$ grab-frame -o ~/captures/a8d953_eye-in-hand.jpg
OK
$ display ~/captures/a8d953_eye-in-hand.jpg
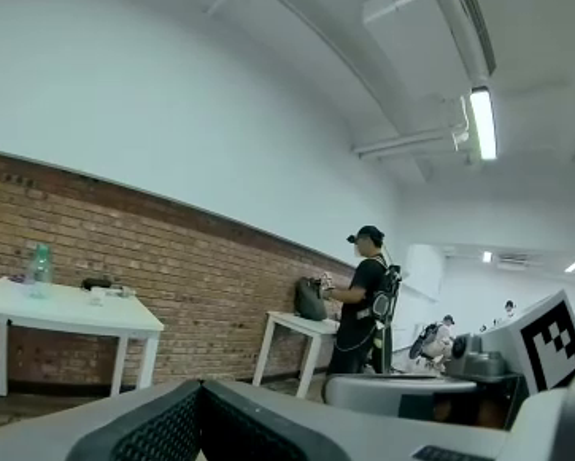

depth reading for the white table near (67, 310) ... 0.62 m
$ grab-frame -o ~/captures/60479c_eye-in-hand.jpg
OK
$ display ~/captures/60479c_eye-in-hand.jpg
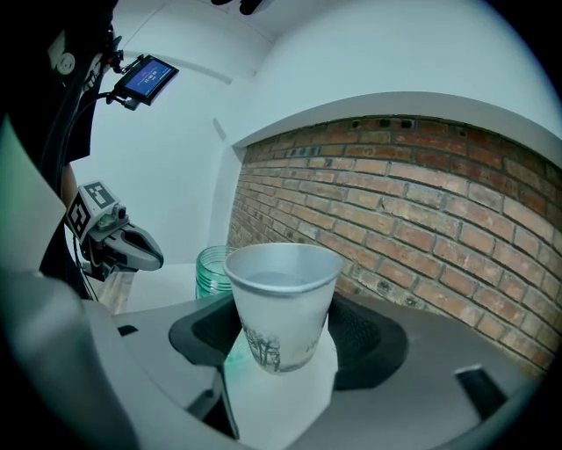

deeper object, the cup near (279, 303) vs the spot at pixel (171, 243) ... The spot at pixel (171, 243)
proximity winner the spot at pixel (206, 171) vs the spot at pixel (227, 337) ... The spot at pixel (227, 337)
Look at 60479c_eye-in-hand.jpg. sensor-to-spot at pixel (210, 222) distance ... 1.24 m
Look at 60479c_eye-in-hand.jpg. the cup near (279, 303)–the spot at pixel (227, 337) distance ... 0.05 m
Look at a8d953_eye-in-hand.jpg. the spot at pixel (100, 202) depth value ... 1.13 m
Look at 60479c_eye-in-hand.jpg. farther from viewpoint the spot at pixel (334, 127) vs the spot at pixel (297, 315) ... The spot at pixel (334, 127)
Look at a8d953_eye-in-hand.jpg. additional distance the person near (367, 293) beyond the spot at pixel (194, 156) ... 0.32 m
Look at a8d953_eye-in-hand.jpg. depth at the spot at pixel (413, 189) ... 4.37 m
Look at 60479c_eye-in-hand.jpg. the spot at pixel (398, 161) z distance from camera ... 0.30 m
